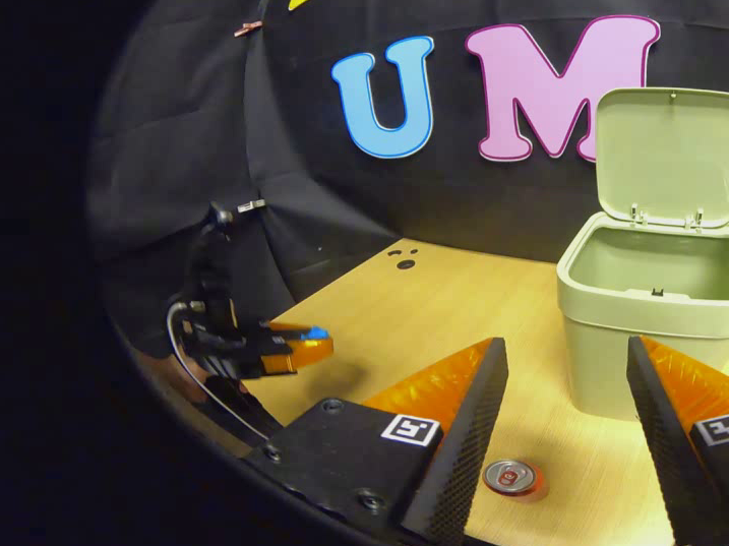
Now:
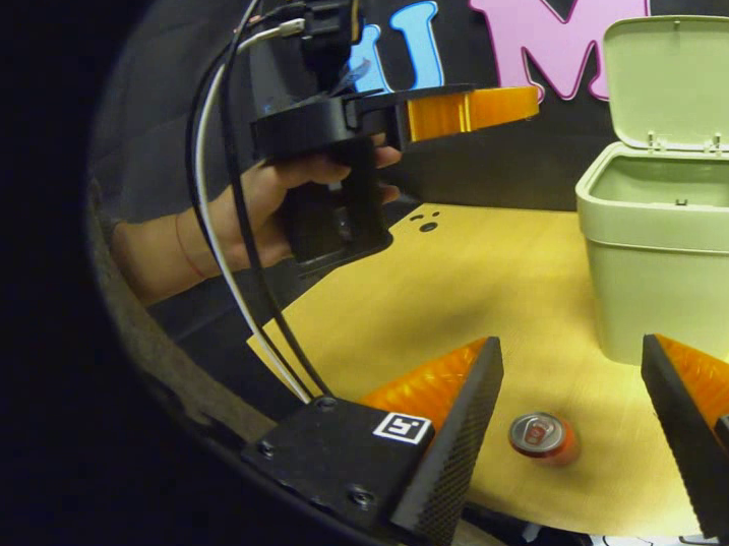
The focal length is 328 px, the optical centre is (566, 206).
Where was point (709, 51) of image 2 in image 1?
[700, 126]
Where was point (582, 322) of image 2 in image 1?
[554, 374]
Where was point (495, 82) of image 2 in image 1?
[484, 131]
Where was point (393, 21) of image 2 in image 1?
[389, 53]
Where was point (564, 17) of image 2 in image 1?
[560, 71]
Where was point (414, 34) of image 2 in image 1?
[408, 69]
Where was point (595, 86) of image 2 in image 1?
[583, 147]
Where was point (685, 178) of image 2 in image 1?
[664, 249]
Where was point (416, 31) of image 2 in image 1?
[410, 66]
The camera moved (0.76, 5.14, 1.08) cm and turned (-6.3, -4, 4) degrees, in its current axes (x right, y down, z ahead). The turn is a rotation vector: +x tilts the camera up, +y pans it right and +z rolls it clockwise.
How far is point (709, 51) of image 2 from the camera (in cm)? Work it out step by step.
Match in image 1: (700, 126)
Lens distortion: too large to triangulate
Estimated depth ≈ 32.3 cm
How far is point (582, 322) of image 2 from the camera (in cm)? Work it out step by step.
Match in image 1: (554, 374)
Lens distortion: too large to triangulate
Estimated depth ≈ 47.3 cm
